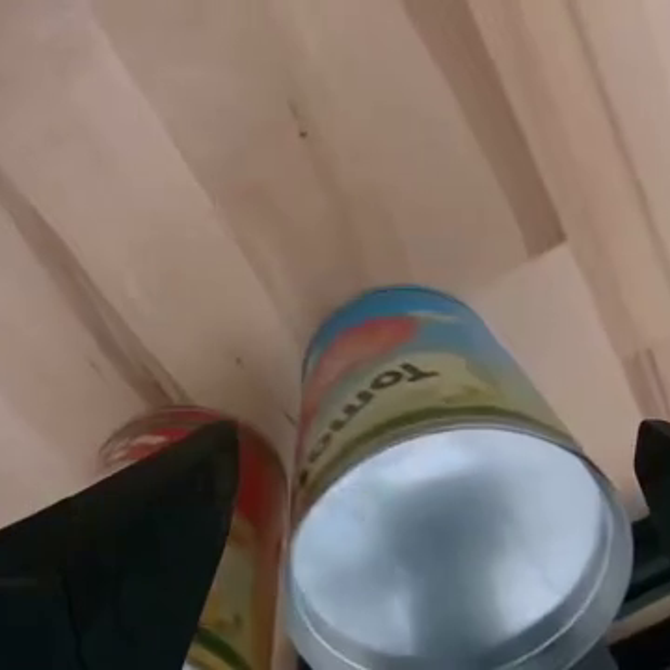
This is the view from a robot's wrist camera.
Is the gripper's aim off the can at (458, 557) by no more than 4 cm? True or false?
true
